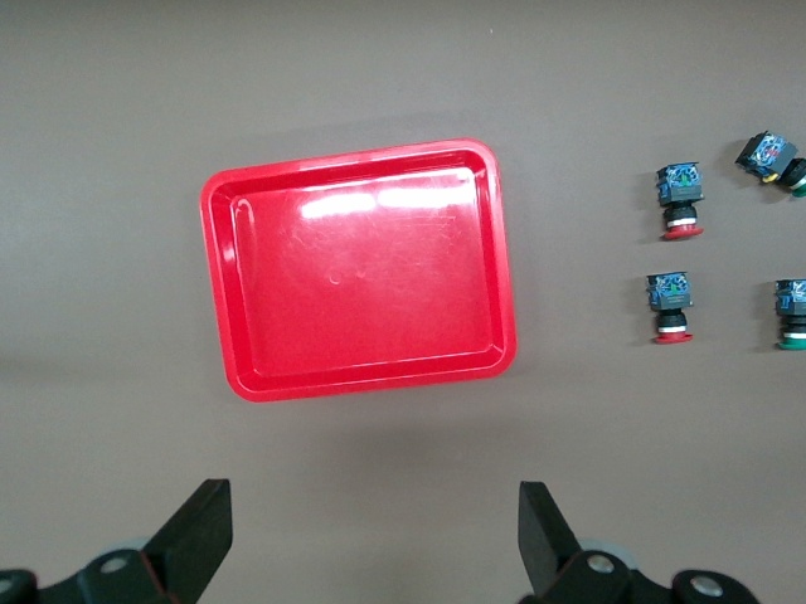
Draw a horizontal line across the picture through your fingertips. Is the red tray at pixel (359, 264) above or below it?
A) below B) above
B) above
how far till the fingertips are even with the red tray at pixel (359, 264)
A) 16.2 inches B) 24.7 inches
A) 16.2 inches
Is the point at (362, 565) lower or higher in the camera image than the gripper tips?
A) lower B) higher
A) lower
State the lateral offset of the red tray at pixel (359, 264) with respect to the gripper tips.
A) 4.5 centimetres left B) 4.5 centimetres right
A) 4.5 centimetres left
